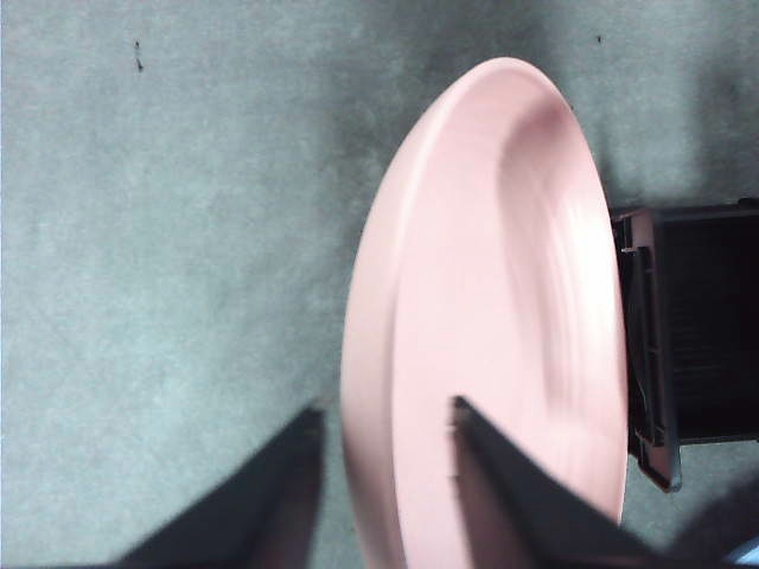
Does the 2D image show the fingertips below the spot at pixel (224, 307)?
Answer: yes
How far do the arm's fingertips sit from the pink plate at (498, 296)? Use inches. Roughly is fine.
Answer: 4
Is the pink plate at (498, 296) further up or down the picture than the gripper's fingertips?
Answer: up
